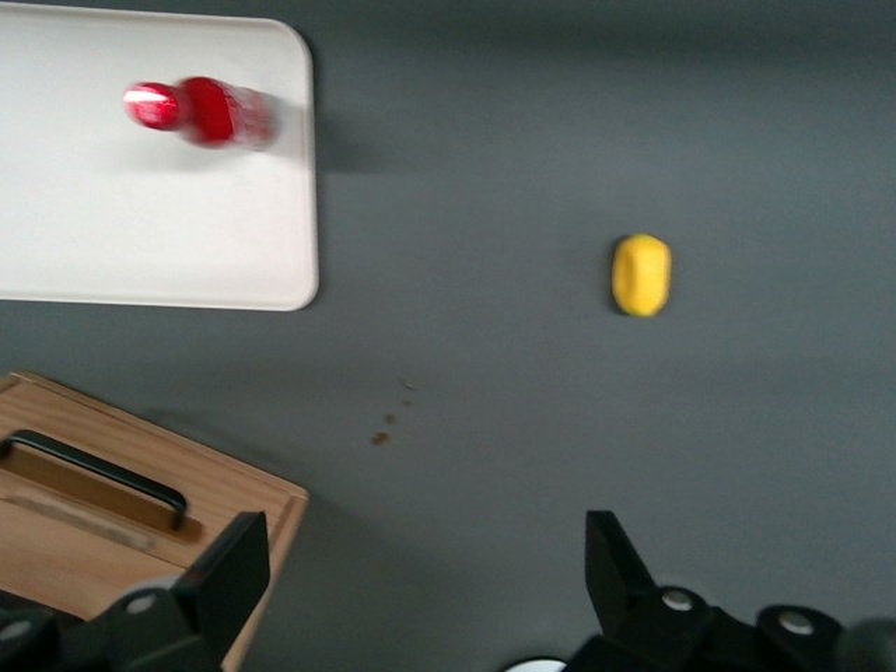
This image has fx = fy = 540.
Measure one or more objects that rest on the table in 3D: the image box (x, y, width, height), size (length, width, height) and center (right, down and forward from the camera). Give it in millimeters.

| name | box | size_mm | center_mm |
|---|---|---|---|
| yellow object | [612, 234, 59, 82] | [74, 47, 47] | [190, -63, 534] |

